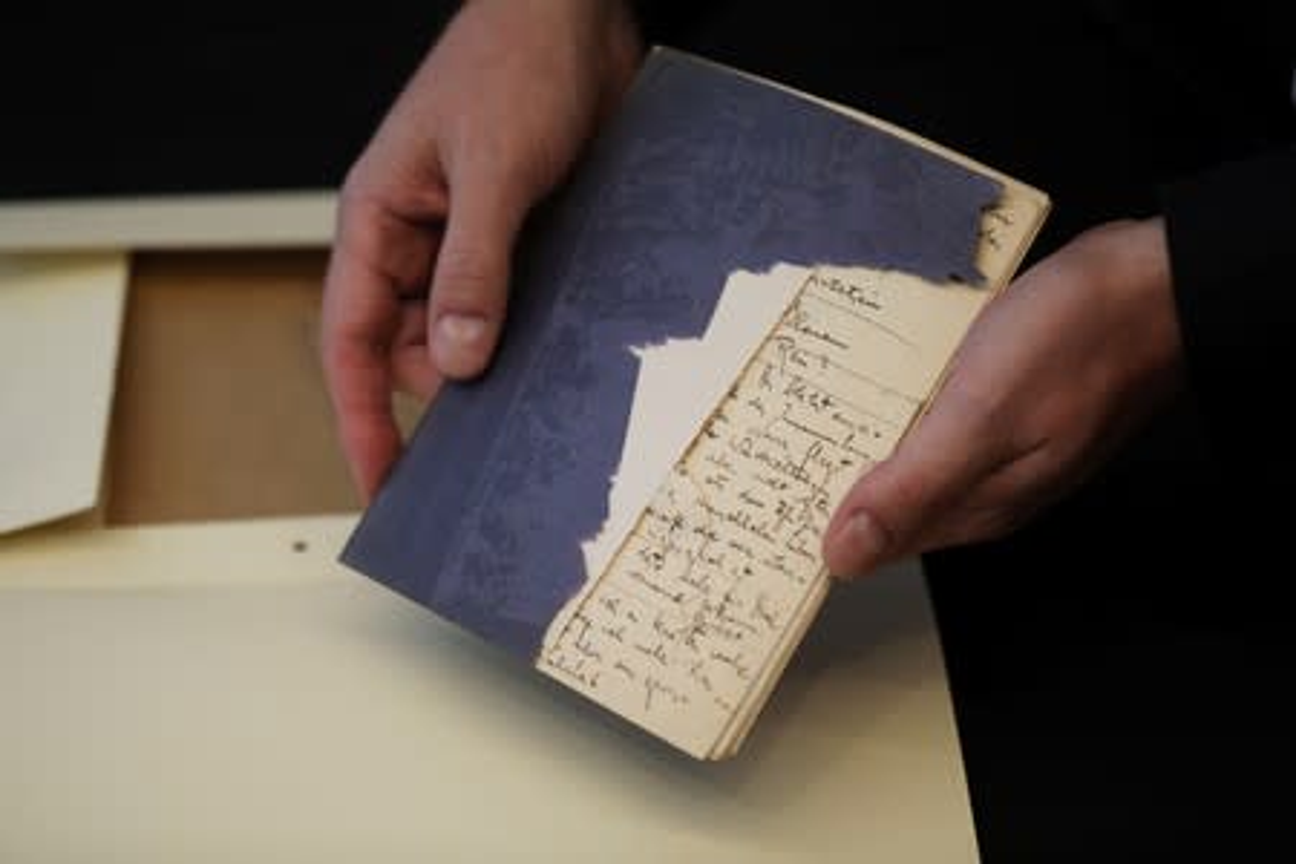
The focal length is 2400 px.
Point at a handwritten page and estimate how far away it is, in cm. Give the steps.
Pixel: (756, 505)
Edge pixels: (617, 707), (911, 280)
Apparent size = sqrt((911 - 617)^2 + (707 - 280)^2) = 518 px
Physical size ≈ 15.7 cm
Distance = focal length * physical size / apparent size = 2400 * 15.7 / 518 = 72.7 cm
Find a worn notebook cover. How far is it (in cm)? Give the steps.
Pixel: (637, 298)
Edge pixels: (407, 591), (845, 113)
Apparent size = sqrt((845 - 407)^2 + (591 - 113)^2) = 648 px
Physical size ≈ 20.4 cm
Distance = focal length * physical size / apparent size = 2400 * 20.4 / 648 = 75.6 cm
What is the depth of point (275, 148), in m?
1.040
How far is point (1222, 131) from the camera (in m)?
0.891
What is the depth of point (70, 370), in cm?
91.4
